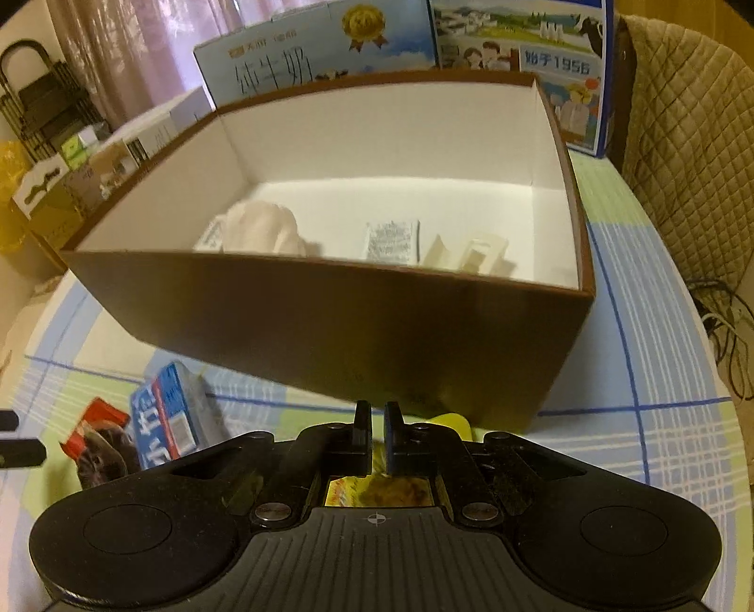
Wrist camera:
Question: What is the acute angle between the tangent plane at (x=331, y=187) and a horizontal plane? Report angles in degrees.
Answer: approximately 3 degrees

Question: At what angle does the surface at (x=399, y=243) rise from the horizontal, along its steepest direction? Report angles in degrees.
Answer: approximately 7 degrees

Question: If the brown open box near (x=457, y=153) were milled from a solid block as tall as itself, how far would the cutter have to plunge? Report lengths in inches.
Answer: approximately 4.6 inches

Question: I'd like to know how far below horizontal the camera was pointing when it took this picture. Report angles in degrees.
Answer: approximately 49 degrees

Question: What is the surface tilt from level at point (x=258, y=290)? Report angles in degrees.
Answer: approximately 89 degrees

